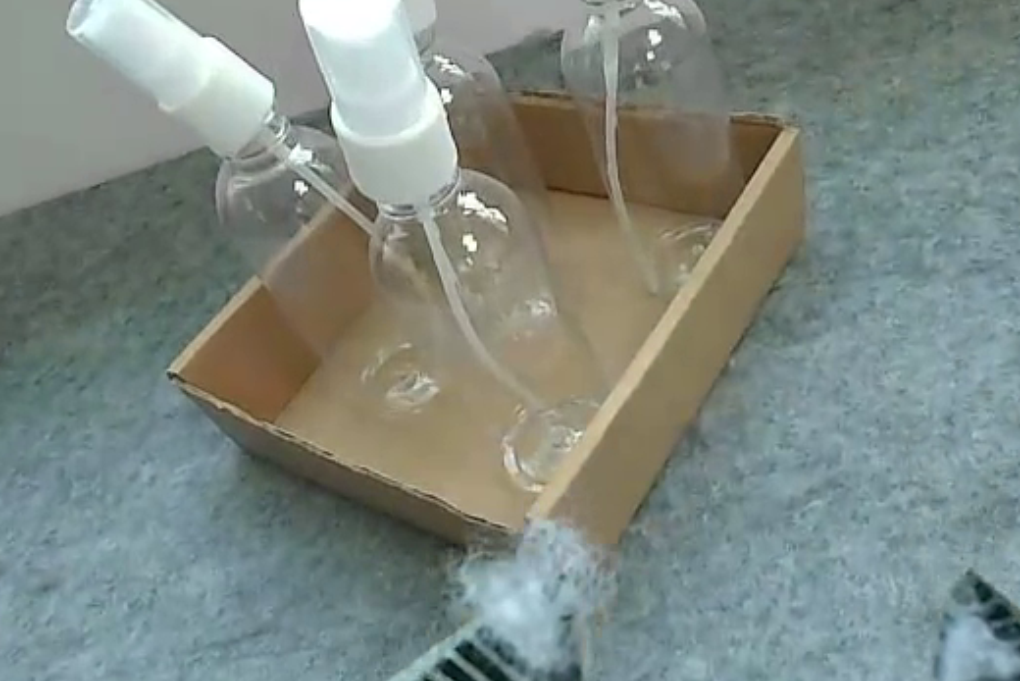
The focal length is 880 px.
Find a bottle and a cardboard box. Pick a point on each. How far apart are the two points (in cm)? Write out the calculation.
Bottle: pixel (458, 261), depth ≈ 20.1 cm
Cardboard box: pixel (432, 473), depth ≈ 27.7 cm
Offset in the image plane ≈ 5.5 cm
Depth offset = 27.7 - 20.1 = 7.6 cm
Straight-line distance = √(offset in the image plane² + depth offset²) = √(5.5² + 7.6²) = 9.4 cm
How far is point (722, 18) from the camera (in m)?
0.386
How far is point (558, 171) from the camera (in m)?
0.337
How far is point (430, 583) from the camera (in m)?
0.256
